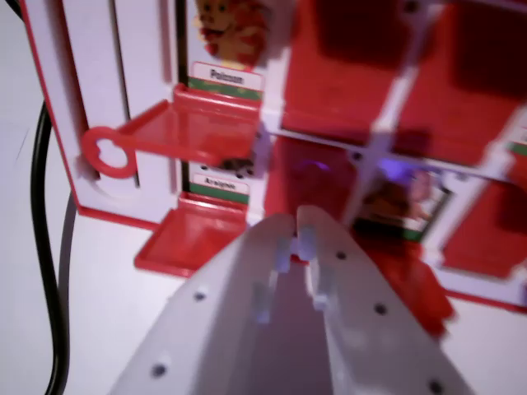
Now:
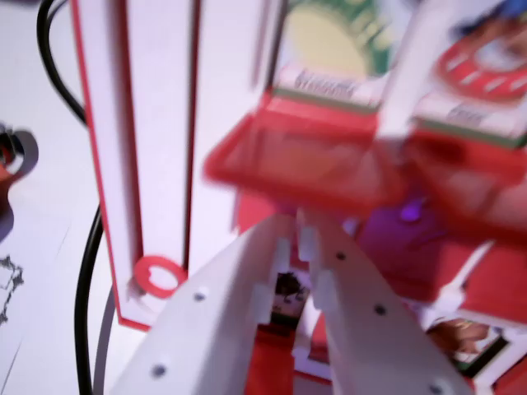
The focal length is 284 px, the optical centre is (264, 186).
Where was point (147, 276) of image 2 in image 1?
[97, 153]
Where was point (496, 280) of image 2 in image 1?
[429, 111]
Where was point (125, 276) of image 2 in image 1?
[74, 152]
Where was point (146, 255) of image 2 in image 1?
[91, 128]
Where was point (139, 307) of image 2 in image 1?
[97, 192]
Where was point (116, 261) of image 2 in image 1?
[62, 135]
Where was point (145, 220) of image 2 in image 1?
[82, 83]
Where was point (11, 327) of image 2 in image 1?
out of view
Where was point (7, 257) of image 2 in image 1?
out of view
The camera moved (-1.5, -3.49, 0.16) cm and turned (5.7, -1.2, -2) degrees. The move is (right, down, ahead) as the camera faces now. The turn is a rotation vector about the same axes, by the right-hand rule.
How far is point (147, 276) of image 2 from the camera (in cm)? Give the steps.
In image 1: (97, 153)
Lens distortion: small
Corrected for the turn = (97, 153) rotated by (-5.7, 1.2, 2) degrees = (107, 176)
Shift in y = 176 - 276 = -100 px
Pixels from centre = 176 - 186 = -10 px
Depth = (focal length · move down - pixels from centre · move ahead) / shift = (284 · (-3.49) - (-10) · 0.16) / (-100) = (-991.16 - (-1.6)) / (-100) = -989.56 / (-100) = 9.9 cm
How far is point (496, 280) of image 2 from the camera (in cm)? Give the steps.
In image 1: (429, 111)
Lens distortion: small
Corrected for the turn = (429, 111) rotated by (-5.7, 1.2, 2) degrees = (436, 146)
Shift in y = 146 - 280 = -134 px
Pixels from centre = 146 - 186 = -40 px
Depth = (focal length · move down - pixels from centre · move ahead) / shift = (284 · (-3.49) - (-40) · 0.16) / (-134) = (-991.16 - (-6.4)) / (-134) = -984.76 / (-134) = 7.3 cm
